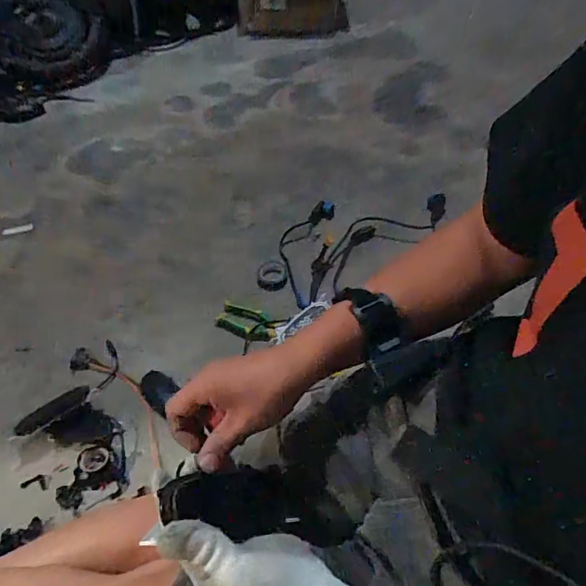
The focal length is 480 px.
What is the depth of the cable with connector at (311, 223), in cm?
107.6
